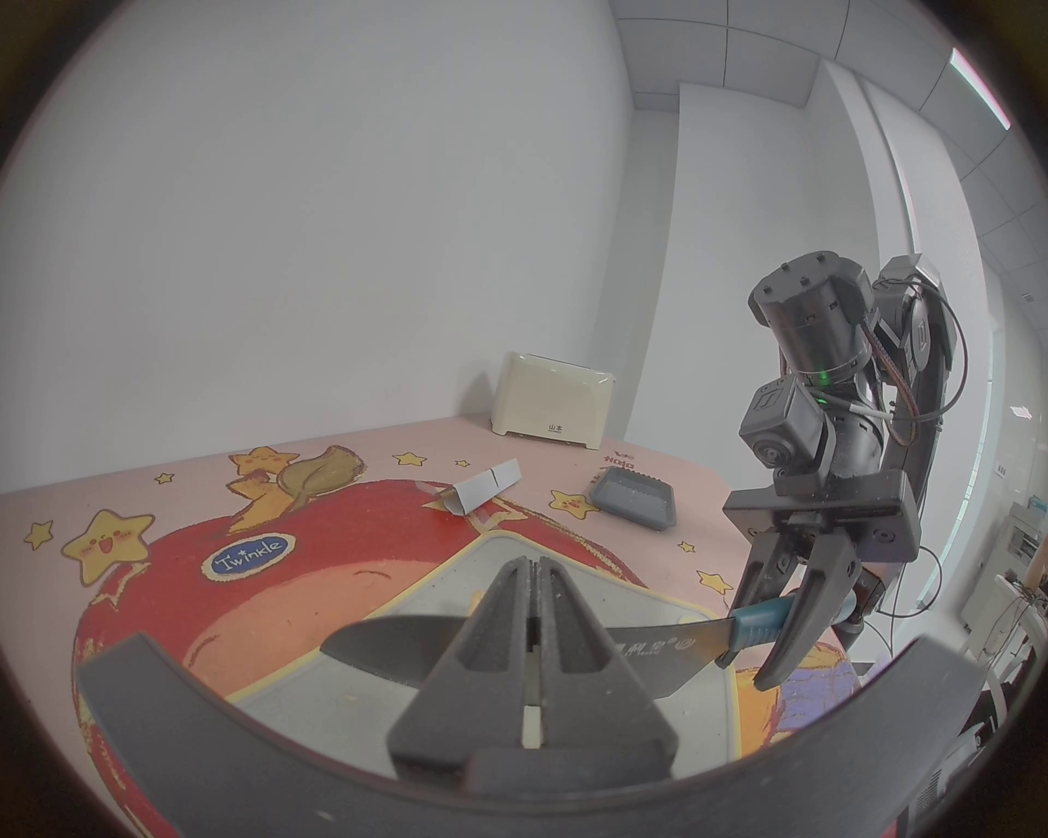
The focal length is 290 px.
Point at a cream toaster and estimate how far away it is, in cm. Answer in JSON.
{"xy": [552, 399], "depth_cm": 53.6}
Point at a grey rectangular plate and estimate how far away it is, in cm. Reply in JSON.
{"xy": [633, 496], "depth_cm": 36.7}
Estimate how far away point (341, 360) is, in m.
0.326
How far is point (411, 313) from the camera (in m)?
0.409
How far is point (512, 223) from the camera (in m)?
0.568
